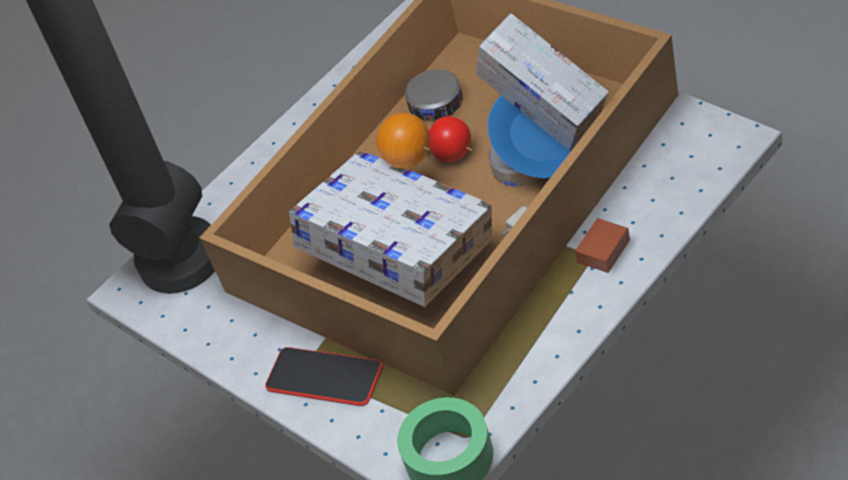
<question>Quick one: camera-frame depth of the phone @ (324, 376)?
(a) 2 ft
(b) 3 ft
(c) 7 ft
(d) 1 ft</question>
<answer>c</answer>
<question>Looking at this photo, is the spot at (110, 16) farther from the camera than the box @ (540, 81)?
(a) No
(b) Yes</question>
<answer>b</answer>
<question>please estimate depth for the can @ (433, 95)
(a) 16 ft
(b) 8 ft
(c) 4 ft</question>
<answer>b</answer>
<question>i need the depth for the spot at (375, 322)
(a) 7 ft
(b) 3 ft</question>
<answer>a</answer>
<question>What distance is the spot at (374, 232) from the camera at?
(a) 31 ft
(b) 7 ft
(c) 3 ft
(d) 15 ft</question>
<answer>b</answer>
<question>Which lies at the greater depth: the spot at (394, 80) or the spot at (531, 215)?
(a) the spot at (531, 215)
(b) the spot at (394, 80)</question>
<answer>b</answer>
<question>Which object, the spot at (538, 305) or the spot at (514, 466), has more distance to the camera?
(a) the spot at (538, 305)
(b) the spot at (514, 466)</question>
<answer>b</answer>
